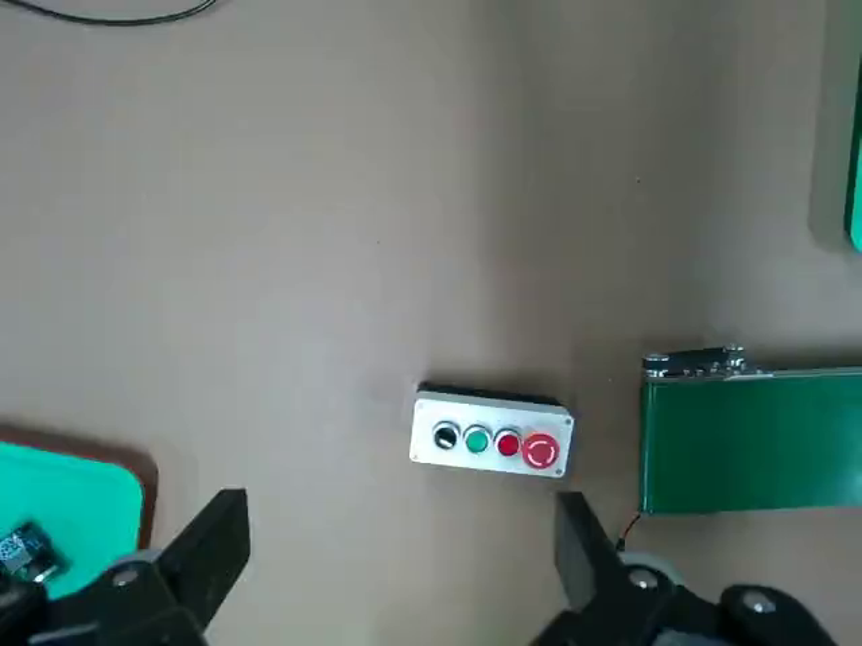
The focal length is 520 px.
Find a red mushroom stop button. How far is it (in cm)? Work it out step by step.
Pixel: (540, 447)
Opposite edges: (523, 451), (559, 451)
Size in pixels = 559 - 523 = 36 px
Actual size ≈ 3.8 cm
Depth = focal length × actual size / size in pixels = 520 × 3.8 / 36 = 54.9 cm
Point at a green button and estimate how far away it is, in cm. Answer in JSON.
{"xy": [477, 438], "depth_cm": 55.0}
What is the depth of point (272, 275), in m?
0.597
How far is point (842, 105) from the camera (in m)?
0.572
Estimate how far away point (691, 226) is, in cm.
59.2
